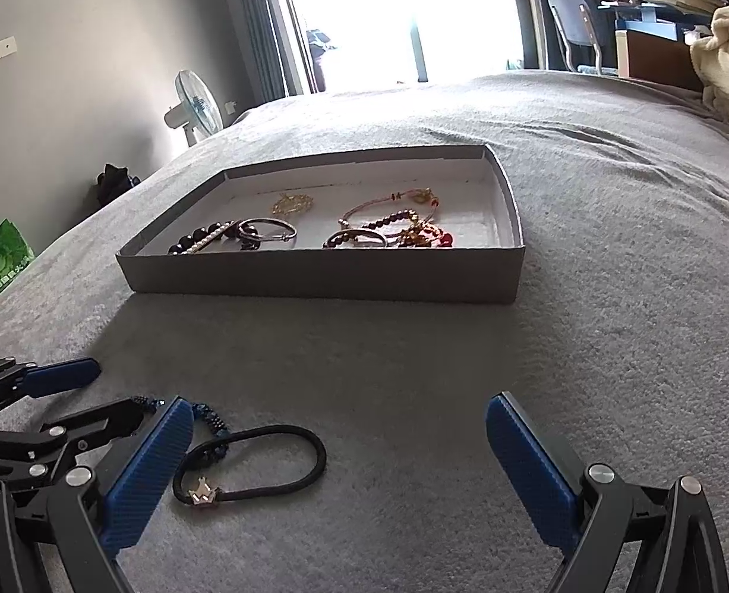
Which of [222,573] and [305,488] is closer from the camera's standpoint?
[222,573]

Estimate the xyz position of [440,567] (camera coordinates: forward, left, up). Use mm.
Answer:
(94, -27, -89)

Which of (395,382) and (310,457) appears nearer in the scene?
(310,457)

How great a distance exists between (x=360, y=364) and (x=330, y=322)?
0.04 m

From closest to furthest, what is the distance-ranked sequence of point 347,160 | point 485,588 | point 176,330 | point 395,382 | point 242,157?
point 485,588 < point 395,382 < point 176,330 < point 347,160 < point 242,157

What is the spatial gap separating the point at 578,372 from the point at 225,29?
9.235ft

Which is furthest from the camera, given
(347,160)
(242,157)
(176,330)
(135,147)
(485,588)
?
(135,147)

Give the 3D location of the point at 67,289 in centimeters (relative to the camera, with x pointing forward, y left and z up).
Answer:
(29.1, 31.1, 0.7)

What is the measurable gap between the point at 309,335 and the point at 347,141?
0.41 metres

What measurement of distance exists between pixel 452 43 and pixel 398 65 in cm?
47.9

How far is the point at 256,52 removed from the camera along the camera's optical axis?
80.25 inches

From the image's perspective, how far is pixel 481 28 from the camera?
1.96 m

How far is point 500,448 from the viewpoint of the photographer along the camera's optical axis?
98mm

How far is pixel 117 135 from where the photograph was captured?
1328mm

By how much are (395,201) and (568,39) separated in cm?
145.0

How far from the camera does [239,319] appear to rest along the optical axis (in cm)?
21.3

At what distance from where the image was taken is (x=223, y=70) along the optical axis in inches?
78.76

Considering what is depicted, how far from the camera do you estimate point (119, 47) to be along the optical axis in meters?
1.19

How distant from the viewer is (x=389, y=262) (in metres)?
0.19

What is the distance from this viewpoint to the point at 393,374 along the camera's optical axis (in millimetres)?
166

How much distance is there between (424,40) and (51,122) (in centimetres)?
240.7

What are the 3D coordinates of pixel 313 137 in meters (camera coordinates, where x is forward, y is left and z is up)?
(0.566, 0.081, 0.266)

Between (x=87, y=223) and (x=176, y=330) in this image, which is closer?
(x=176, y=330)
